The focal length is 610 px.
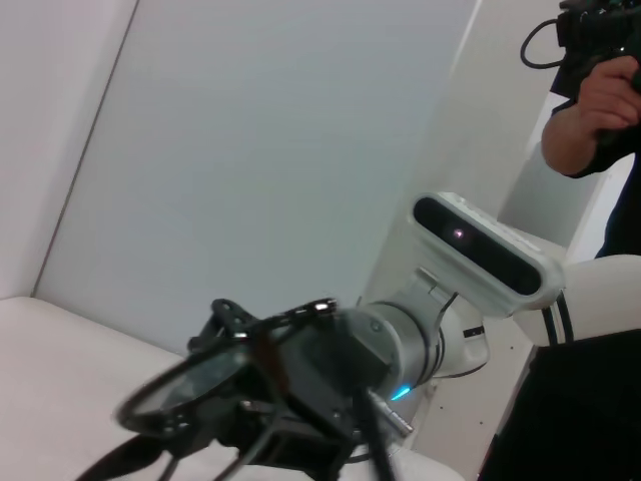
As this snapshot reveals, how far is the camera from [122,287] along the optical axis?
2.592 ft

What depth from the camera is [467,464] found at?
1.791m

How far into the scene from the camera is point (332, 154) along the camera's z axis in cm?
75.8

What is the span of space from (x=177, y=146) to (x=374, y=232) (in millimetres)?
271

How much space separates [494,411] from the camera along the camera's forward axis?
5.841 feet

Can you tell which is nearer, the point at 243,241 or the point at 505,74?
the point at 243,241

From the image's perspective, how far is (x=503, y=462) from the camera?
1.028m

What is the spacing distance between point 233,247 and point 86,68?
0.268 m

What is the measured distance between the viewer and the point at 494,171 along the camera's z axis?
5.078ft

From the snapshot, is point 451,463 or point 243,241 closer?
point 243,241

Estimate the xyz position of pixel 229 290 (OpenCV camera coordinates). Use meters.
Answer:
(-0.107, 0.060, 0.778)

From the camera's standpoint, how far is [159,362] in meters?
0.732

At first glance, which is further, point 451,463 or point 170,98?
point 451,463

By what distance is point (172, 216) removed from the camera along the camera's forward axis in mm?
779

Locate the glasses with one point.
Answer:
[190, 393]

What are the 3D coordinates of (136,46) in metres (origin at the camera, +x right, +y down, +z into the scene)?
(-0.222, -0.246, 0.770)

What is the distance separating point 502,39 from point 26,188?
1011 millimetres

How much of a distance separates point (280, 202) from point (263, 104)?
0.406 ft
